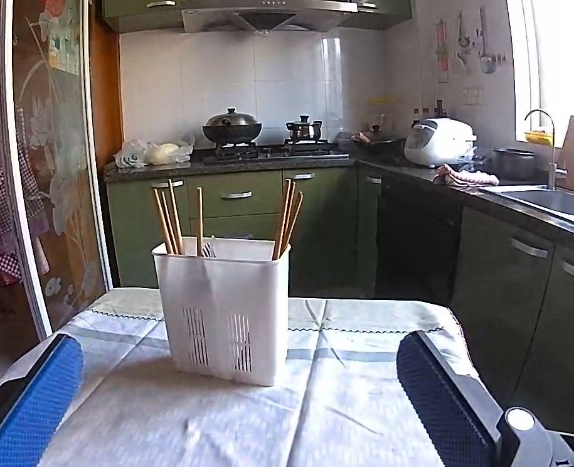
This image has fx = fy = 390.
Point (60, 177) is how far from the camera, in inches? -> roughly 47.7in
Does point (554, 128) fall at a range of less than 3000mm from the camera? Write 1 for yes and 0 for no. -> 1
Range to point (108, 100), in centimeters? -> roughly 191.6cm
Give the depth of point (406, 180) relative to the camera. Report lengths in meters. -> roughly 1.469m
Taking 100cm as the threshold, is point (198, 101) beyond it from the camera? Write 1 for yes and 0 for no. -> 1
